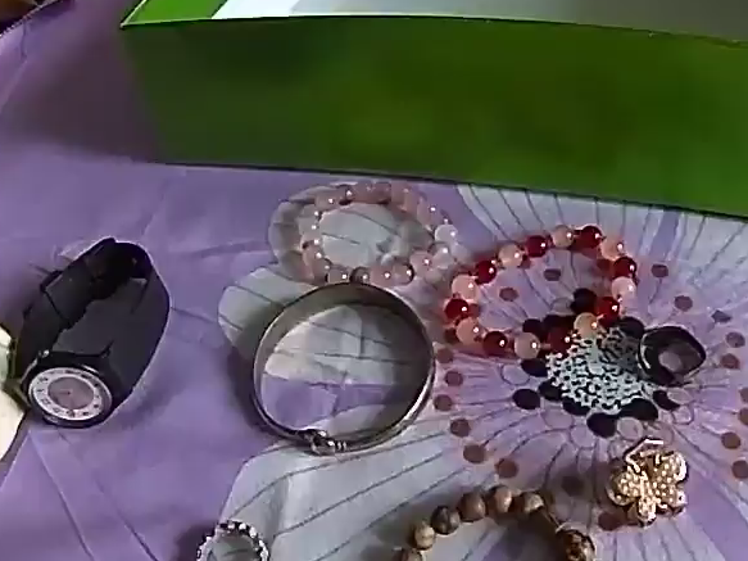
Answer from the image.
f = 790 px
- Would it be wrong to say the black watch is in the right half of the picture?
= yes
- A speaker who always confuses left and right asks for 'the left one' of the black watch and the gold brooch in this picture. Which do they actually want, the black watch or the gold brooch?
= the gold brooch
